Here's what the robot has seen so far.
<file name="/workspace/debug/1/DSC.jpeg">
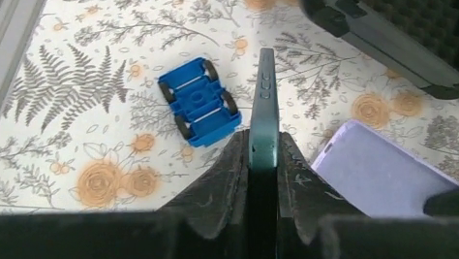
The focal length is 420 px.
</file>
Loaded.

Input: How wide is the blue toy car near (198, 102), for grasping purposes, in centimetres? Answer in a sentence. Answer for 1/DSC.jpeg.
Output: Edge to edge, the blue toy car near (198, 102) spans 5.4 cm.
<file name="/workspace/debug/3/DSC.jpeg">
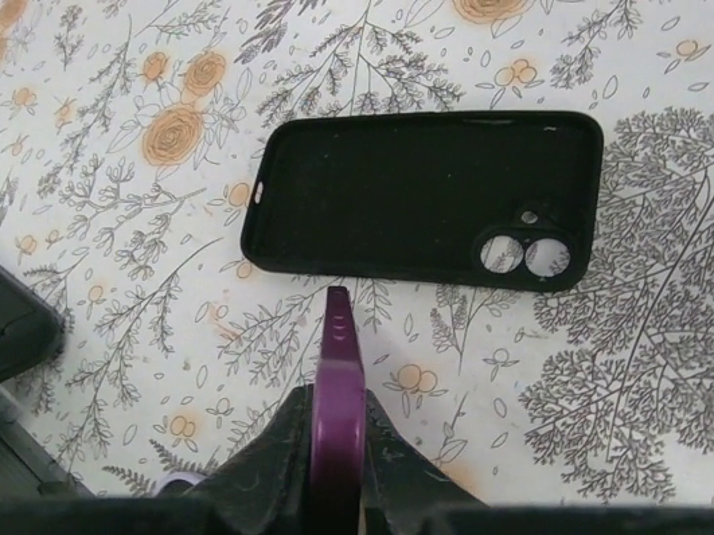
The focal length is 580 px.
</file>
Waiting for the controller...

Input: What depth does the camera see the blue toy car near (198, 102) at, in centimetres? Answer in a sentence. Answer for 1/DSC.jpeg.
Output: The blue toy car near (198, 102) has a depth from the camera of 39.7 cm.
